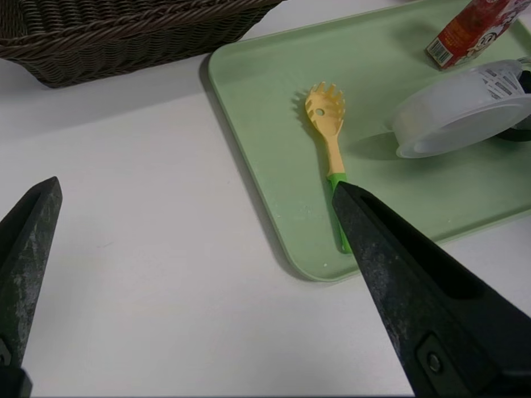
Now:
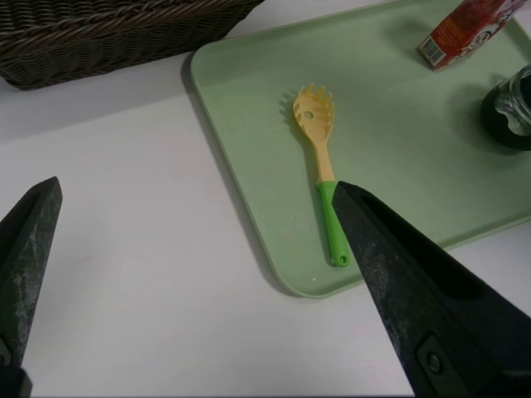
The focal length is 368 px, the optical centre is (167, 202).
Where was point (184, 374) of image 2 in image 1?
[202, 351]
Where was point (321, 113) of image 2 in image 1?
[332, 110]
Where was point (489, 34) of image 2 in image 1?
[494, 35]
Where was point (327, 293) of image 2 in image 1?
[338, 277]
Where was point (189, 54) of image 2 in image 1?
[206, 55]
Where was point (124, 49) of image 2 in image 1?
[147, 49]
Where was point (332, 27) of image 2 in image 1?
[343, 29]
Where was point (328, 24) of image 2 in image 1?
[339, 27]
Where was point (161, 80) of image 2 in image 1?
[181, 79]
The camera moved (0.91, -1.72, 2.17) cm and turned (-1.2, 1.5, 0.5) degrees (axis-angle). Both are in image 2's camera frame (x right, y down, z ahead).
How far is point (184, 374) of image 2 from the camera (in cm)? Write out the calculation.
Match in image 1: (202, 351)
Lens distortion: small
With the camera's turn undone = (202, 351) rotated by (1.2, -1.5, -0.5) degrees = (193, 342)
Parallax in y = 342 - 374 = -32 px
Pixels from centre = 342 - 202 = 140 px
Depth = (focal length * move down - pixels from centre * move ahead) / parallax = (368 * (-1.72) - 140 * 2.17) / (-32) = (-632.96 - 303.8) / (-32) = -936.76 / (-32) = 29.3 cm
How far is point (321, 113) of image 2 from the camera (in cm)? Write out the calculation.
Match in image 1: (332, 110)
Lens distortion: small
With the camera's turn undone = (332, 110) rotated by (1.2, -1.5, -0.5) degrees = (321, 101)
Parallax in y = 101 - 113 = -12 px
Pixels from centre = 101 - 202 = -101 px
Depth = (focal length * move down - pixels from centre * move ahead) / parallax = (368 * (-1.72) - (-101) * 2.17) / (-12) = (-632.96 - (-219.17)) / (-12) = -413.79 / (-12) = 34.5 cm
